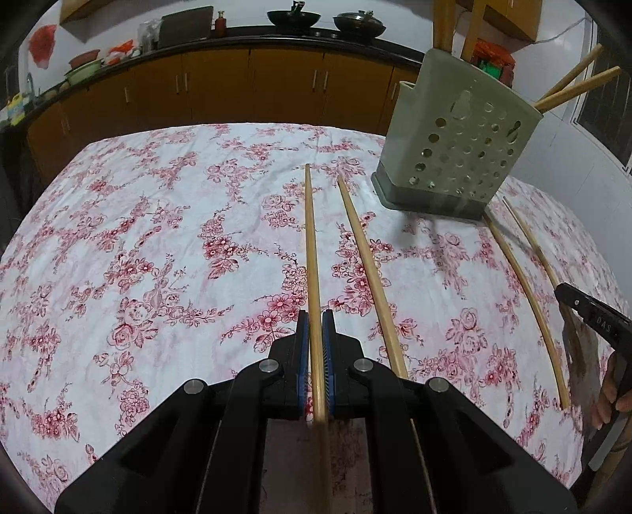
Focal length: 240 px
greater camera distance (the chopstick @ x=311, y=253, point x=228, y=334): the chopstick @ x=311, y=253
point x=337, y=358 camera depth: 83 mm
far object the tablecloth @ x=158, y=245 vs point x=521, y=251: point x=521, y=251
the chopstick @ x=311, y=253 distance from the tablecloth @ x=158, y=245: 111 mm
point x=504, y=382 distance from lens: 114 mm
